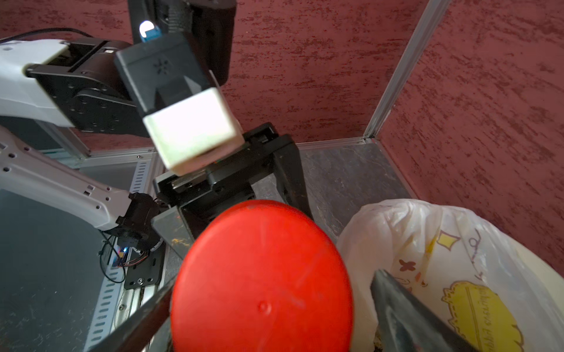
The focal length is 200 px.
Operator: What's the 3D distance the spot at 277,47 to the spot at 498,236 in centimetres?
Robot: Around 53.2 centimeters.
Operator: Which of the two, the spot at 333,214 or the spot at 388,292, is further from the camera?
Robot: The spot at 333,214.
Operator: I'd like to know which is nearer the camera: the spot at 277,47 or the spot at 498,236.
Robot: The spot at 498,236.
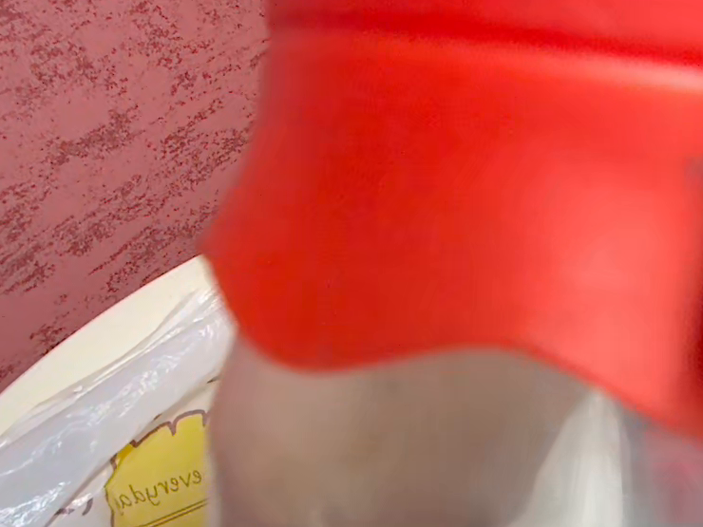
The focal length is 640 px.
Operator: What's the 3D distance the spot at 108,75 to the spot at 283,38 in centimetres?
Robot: Around 59.1 centimeters.
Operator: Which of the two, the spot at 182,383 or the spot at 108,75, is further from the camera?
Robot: The spot at 108,75.
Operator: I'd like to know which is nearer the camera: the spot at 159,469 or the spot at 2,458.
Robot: The spot at 2,458.
